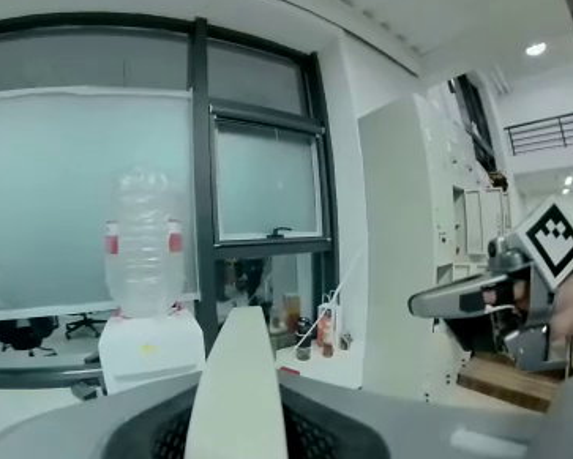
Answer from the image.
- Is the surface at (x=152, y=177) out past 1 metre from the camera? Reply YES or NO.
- NO
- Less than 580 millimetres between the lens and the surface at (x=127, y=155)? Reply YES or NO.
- NO
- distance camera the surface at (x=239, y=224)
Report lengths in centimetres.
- 136.1 centimetres, roughly.
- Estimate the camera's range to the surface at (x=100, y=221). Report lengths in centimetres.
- 94.6 centimetres, roughly.
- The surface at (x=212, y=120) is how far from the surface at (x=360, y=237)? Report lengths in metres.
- That's roughly 1.132 metres.
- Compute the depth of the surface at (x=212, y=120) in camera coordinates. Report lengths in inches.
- Somewhere near 49.5 inches.
